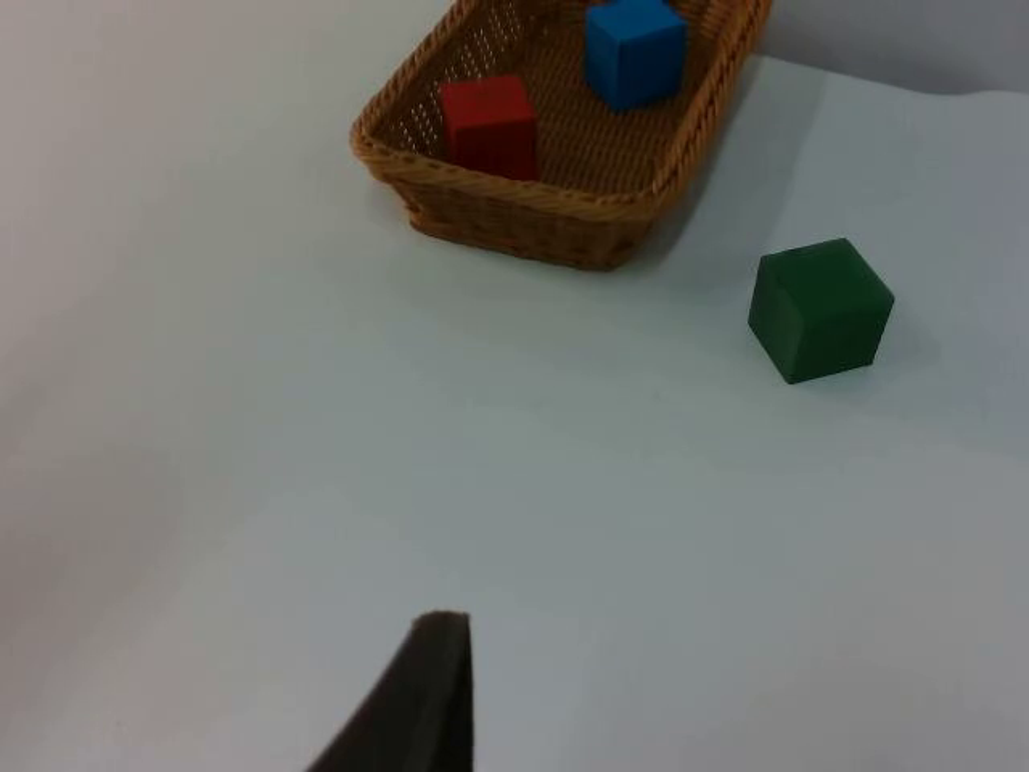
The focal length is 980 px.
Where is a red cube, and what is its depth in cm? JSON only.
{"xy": [487, 113], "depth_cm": 57.4}
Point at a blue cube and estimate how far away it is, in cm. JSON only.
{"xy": [634, 36], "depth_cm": 62.6}
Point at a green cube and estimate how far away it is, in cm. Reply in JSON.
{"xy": [820, 306], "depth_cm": 48.3}
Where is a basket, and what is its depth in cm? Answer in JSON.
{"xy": [616, 169], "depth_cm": 62.1}
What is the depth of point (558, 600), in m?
0.436
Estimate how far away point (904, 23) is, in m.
0.687
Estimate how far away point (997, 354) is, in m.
0.525
